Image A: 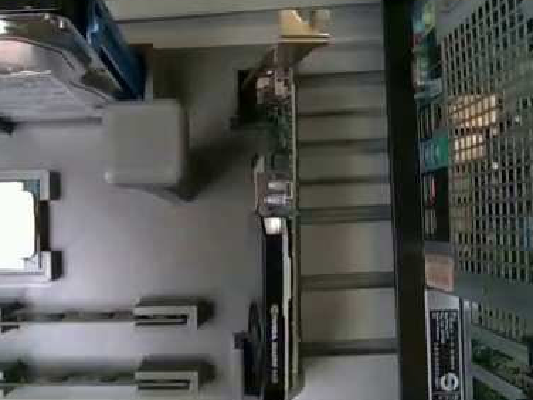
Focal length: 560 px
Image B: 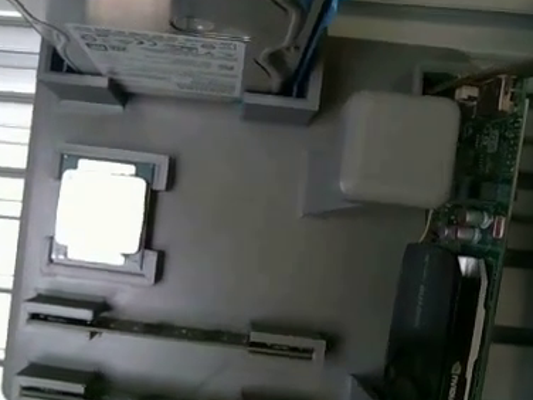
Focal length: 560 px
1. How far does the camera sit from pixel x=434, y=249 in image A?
307 millimeters.
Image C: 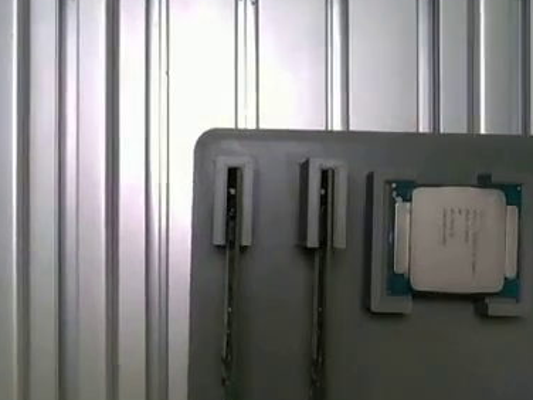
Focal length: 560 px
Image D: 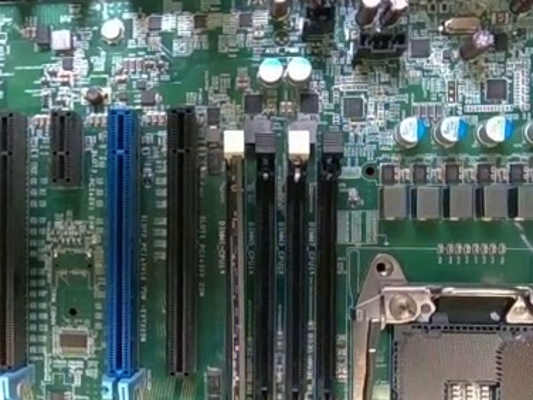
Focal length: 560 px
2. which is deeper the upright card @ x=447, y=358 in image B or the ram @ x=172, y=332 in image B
The ram.
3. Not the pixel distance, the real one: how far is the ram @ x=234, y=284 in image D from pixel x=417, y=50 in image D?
99 millimeters.
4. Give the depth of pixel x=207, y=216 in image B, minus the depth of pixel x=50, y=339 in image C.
48 millimeters.
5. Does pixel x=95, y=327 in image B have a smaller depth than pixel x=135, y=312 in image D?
No.
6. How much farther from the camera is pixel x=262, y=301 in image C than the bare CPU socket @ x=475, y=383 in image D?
46 millimeters.
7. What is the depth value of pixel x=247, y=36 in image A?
340 millimeters.
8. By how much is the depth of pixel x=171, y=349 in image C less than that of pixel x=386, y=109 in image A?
102 millimeters.
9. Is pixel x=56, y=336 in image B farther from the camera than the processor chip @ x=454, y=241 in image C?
Yes.
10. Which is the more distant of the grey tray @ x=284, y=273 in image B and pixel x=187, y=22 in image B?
The grey tray @ x=284, y=273 in image B.
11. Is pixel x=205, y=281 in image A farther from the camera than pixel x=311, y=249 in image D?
Yes.
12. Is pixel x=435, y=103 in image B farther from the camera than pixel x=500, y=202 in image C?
No.
